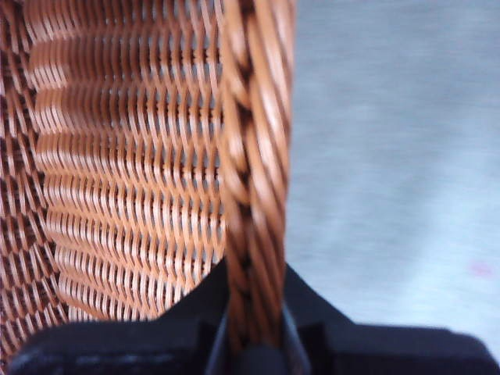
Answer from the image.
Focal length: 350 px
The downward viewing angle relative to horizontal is 73°.
